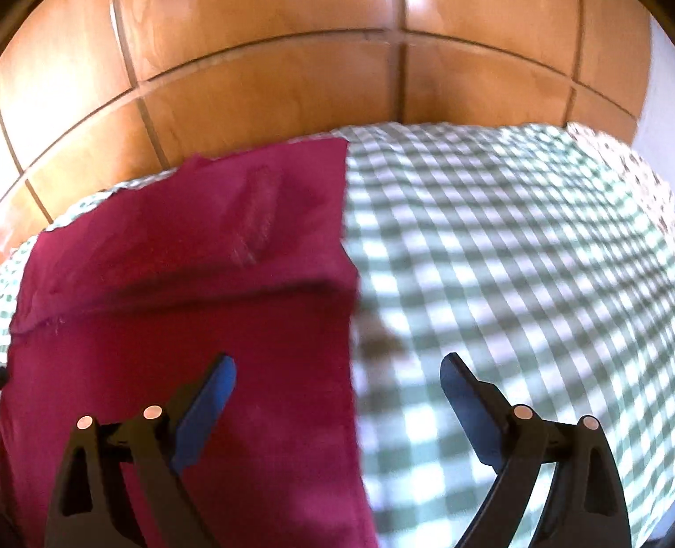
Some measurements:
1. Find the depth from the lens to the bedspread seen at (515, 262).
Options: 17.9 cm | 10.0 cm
17.9 cm
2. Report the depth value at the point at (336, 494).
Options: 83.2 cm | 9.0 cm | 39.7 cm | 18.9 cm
9.0 cm
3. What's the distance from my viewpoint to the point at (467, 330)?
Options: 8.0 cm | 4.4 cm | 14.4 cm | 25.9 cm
14.4 cm
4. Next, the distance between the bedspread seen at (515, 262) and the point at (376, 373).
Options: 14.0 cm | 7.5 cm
14.0 cm
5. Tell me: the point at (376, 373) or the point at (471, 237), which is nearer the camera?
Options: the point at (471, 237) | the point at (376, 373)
the point at (376, 373)
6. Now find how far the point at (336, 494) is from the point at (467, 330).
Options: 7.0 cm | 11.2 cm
11.2 cm
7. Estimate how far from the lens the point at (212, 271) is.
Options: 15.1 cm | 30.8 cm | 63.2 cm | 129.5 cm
15.1 cm
